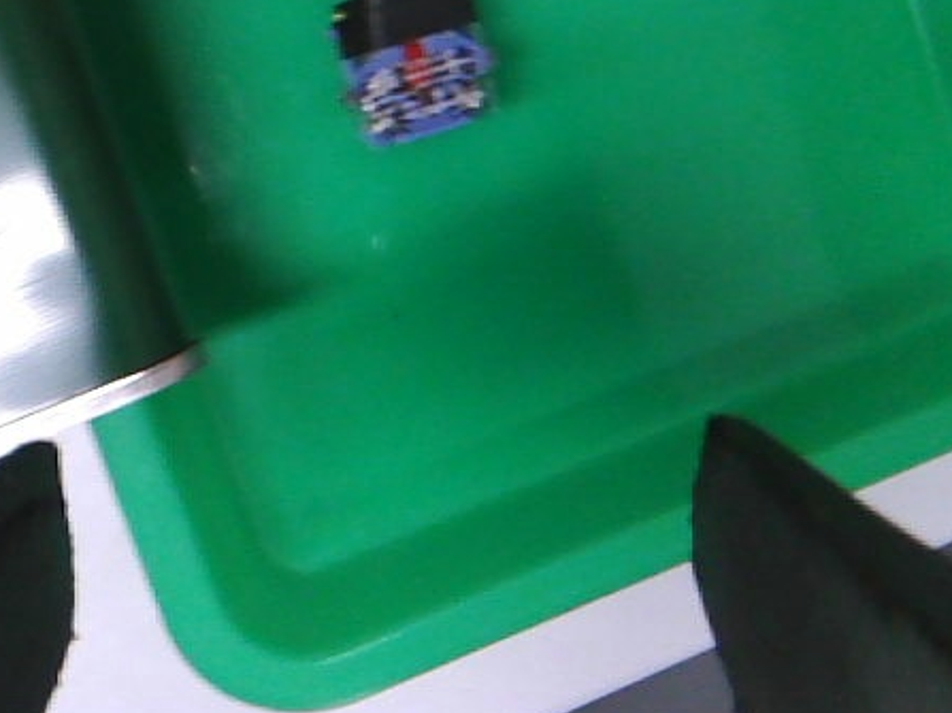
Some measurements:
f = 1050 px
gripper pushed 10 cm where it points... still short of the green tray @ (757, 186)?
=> Yes.
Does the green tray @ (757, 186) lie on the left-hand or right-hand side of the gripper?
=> right
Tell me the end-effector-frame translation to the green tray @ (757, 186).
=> Right by 10.1 cm; down by 2.1 cm; forward by 17.8 cm.
